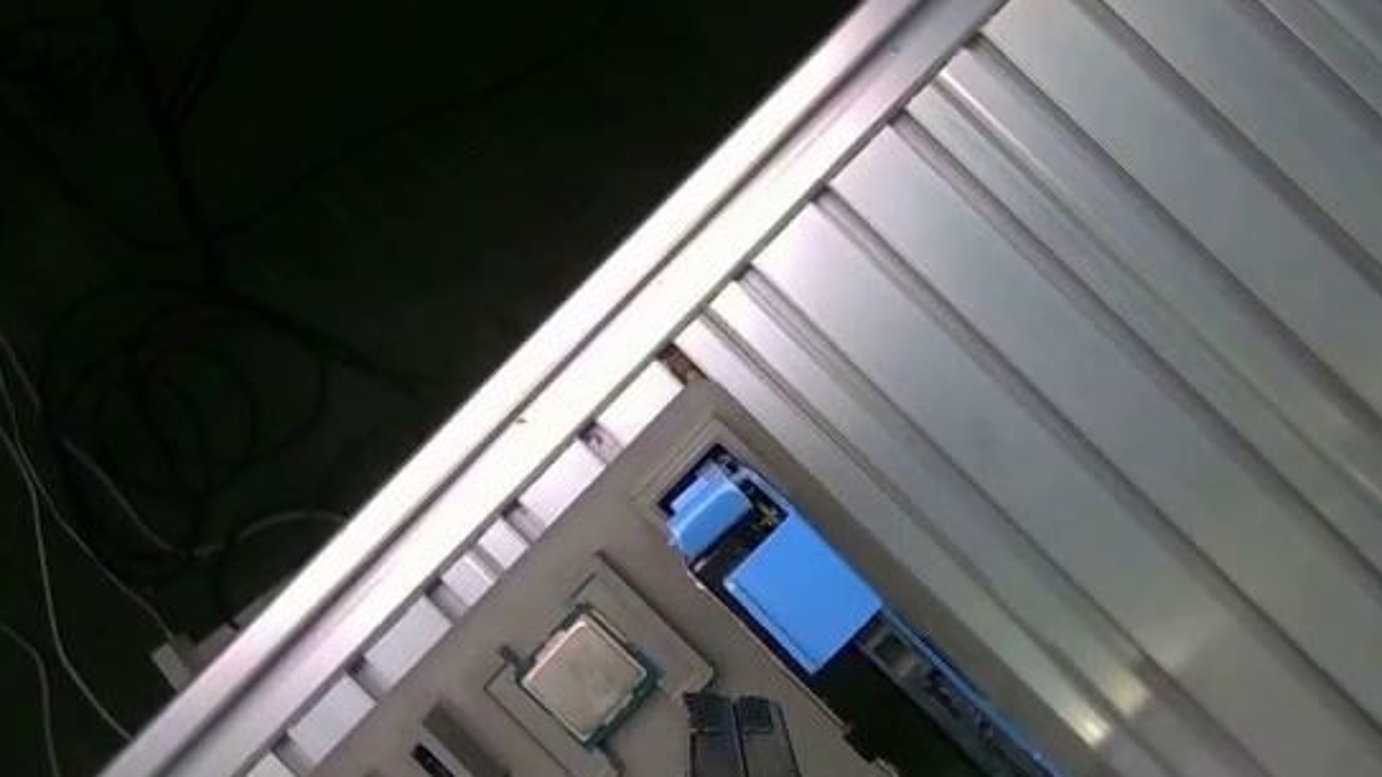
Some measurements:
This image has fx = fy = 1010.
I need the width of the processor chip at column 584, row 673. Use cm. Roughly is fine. 4 centimeters
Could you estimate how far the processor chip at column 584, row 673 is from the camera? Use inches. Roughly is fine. 13 inches
